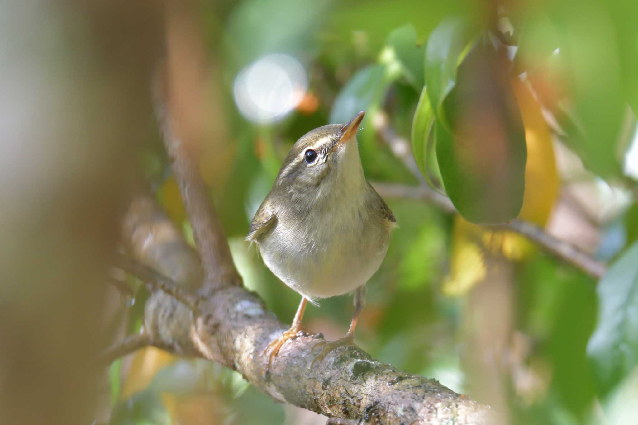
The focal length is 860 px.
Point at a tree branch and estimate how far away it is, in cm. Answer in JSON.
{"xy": [257, 327], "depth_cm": 28.0}
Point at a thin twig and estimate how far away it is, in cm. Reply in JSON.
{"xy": [448, 208], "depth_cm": 34.6}
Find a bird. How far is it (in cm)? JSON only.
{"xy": [323, 225], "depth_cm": 29.7}
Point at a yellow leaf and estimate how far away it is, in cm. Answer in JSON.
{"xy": [530, 210], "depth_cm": 29.3}
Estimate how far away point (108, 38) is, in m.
0.141
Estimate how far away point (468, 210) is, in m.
0.215
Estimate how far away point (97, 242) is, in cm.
14.3
